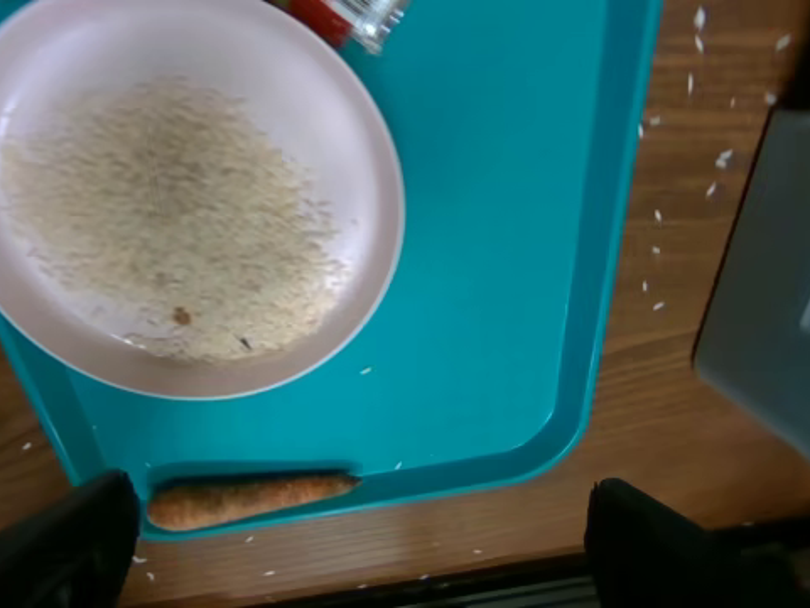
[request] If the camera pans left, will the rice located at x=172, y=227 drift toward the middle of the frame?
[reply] Yes.
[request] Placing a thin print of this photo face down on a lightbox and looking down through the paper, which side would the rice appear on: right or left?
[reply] Right.
